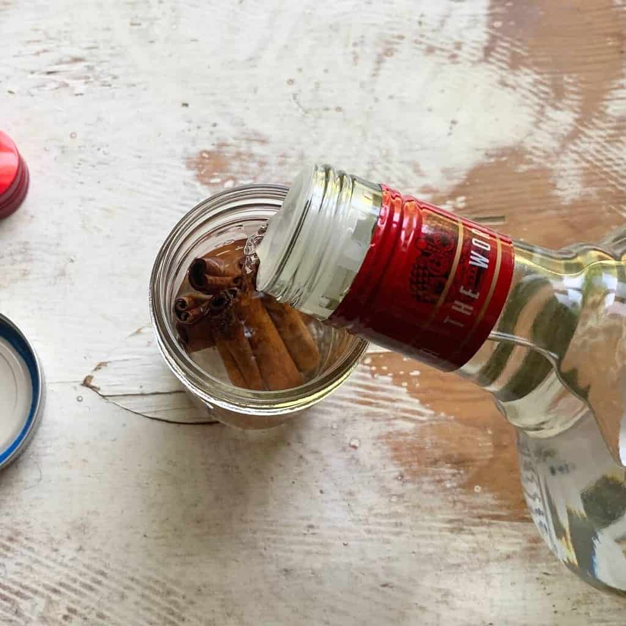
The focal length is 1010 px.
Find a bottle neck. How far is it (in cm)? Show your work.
Location: (387, 267)
Opposite edges: (270, 222), (499, 310)
Apparent size = √((499 − 270)² + (310 − 222)²) = 245 px
Physical size ≈ 7.0 cm
Distance from the camera = focal length × physical size ÷ apparent size = 1010 × 7.0 ÷ 245 = 28.9 cm
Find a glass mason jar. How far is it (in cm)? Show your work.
Location: (166, 286)
Opposite edges: (194, 207), (276, 425)
Apparent size = √((276 − 194)² + (425 − 207)²) = 233 px
Physical size ≈ 8.5 cm
Distance from the camera = focal length × physical size ÷ apparent size = 1010 × 8.5 ÷ 233 = 36.8 cm
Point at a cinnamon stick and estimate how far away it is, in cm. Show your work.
Location: (235, 340)
Opposite edges: (217, 295), (252, 388)
Apparent size = √((252 − 217)² + (388 − 295)²) = 99 px
Physical size ≈ 3.8 cm
Distance from the camera = focal length × physical size ÷ apparent size = 1010 × 3.8 ÷ 99 = 38.8 cm
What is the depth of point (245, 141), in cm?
43.3
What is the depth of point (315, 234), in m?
0.291
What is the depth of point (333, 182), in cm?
29.5
